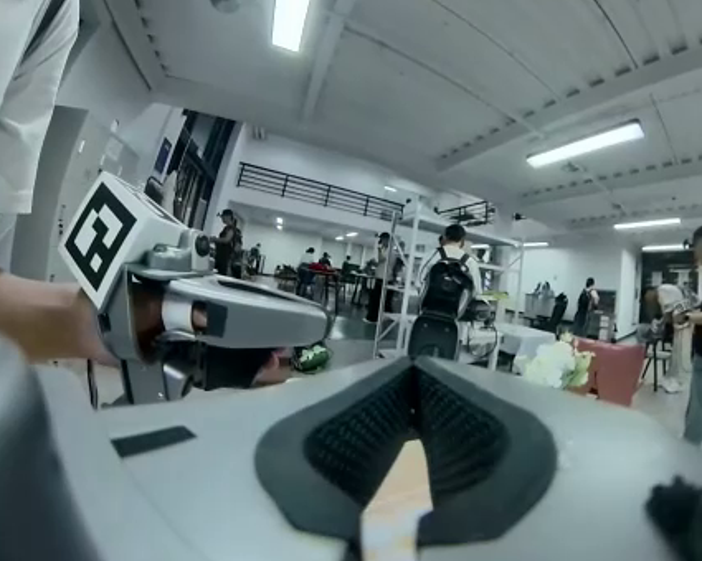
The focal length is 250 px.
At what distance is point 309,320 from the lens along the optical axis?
17.0 centimetres

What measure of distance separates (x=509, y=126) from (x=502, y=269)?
199.7cm

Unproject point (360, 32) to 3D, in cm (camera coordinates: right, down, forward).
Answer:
(-4.9, -190.8, 139.0)

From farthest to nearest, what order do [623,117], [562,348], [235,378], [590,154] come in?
[590,154] > [623,117] > [562,348] > [235,378]

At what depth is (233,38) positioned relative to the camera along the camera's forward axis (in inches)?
64.52

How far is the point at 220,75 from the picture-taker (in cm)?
217.3

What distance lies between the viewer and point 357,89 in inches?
83.43

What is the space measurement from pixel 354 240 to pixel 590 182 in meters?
4.971

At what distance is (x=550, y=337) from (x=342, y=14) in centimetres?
379.4

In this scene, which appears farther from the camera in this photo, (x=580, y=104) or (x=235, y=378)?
(x=580, y=104)

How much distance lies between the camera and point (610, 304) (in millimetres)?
3721

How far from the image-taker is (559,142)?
6.296 feet

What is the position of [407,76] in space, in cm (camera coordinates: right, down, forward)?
(41.9, -184.9, 176.4)

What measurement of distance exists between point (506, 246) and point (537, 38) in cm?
298.7

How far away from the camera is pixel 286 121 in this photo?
2.642m

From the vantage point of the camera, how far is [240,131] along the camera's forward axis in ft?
20.569

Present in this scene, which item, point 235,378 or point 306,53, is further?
point 306,53

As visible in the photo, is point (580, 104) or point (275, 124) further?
point (275, 124)

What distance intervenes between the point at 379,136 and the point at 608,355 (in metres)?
3.444

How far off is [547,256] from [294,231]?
650.1 cm

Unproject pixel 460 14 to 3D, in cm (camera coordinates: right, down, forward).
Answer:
(61.8, -178.6, 97.8)

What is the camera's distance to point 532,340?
92.10 inches

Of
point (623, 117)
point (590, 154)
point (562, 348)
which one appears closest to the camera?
point (562, 348)
